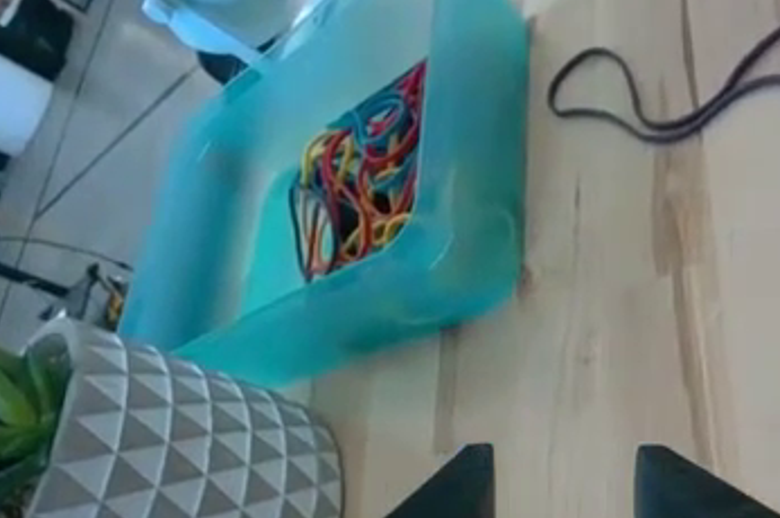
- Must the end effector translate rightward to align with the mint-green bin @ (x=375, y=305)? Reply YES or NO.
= NO
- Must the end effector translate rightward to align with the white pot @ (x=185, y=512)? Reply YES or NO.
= NO
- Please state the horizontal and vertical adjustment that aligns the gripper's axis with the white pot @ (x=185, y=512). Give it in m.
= 0.13 to the left, 0.09 down
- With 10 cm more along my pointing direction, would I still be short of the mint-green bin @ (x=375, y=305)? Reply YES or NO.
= YES
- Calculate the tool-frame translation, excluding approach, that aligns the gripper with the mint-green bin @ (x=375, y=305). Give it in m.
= 0.06 to the left, 0.03 down
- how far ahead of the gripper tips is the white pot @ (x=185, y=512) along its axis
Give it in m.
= 0.14
